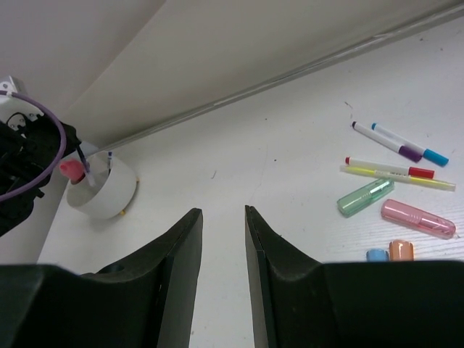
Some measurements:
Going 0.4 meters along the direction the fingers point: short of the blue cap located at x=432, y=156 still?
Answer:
no
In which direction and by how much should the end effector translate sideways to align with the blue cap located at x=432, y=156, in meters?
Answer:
0.288 meters right
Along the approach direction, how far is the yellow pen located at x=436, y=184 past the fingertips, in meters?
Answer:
0.156 meters
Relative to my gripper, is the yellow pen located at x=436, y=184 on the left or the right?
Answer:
right
